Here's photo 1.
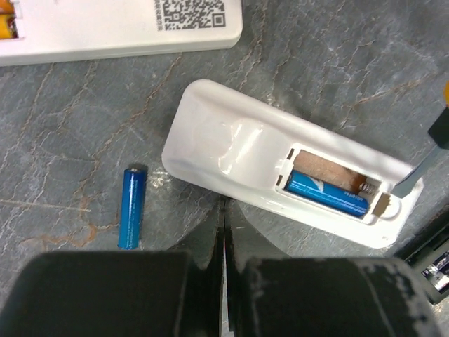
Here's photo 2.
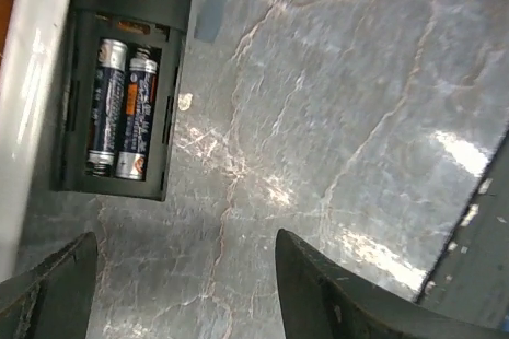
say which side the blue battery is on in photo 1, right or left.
right

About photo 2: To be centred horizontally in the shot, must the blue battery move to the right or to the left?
right

